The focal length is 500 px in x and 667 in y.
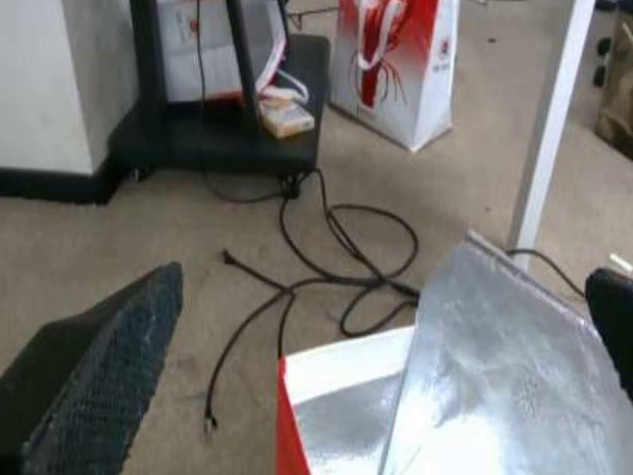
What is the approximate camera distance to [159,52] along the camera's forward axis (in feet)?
3.310

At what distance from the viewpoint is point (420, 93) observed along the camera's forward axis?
1155 mm

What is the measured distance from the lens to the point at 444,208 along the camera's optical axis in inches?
40.75

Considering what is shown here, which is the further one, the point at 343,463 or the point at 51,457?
the point at 343,463

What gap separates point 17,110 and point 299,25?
4.089 ft

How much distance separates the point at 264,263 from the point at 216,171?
8.87 inches

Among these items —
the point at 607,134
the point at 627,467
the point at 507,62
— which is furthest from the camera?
the point at 507,62

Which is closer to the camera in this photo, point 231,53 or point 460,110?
point 231,53

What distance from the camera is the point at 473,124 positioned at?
1.362 meters

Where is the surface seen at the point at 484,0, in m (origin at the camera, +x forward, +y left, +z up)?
(2.420, -0.828, 0.875)

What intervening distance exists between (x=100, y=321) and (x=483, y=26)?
7.351ft

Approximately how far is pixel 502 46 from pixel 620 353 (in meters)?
1.988

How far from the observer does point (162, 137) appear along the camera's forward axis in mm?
1035

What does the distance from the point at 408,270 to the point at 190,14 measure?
1.873 feet

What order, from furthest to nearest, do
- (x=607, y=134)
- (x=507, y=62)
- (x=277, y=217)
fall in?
(x=507, y=62) > (x=607, y=134) > (x=277, y=217)

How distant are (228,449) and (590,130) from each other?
1.229 m

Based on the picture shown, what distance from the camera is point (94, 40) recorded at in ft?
3.123

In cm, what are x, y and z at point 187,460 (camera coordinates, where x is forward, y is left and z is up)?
(60.0, 15.6, -20.3)

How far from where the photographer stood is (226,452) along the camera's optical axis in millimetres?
607

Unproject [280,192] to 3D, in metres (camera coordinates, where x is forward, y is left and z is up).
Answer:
(1.040, 0.075, 0.069)

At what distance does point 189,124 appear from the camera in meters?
1.077

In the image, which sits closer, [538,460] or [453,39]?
[538,460]

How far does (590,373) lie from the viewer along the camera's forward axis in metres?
0.328
